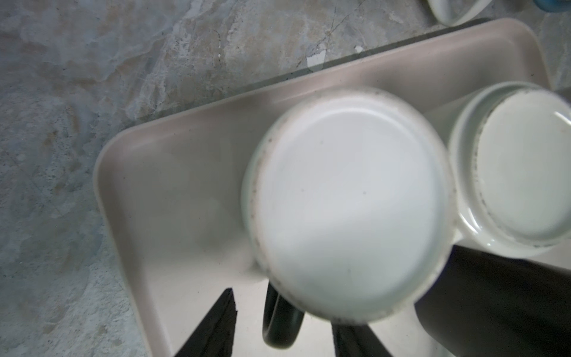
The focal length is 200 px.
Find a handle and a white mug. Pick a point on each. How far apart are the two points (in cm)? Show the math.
Handle: pixel (282, 316), depth ~ 9.9 cm
White mug: pixel (349, 211), depth ~ 6.1 cm
Difference in the image plane ~ 5.7 cm
Depth difference = 9.9 - 6.1 = 3.8 cm
Straight-line distance = sqrt(difference in the image plane**2 + depth difference**2) = sqrt(5.7**2 + 3.8**2) = 6.9 cm
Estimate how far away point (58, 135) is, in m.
0.145
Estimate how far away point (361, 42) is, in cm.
17.5
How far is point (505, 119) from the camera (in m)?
0.091
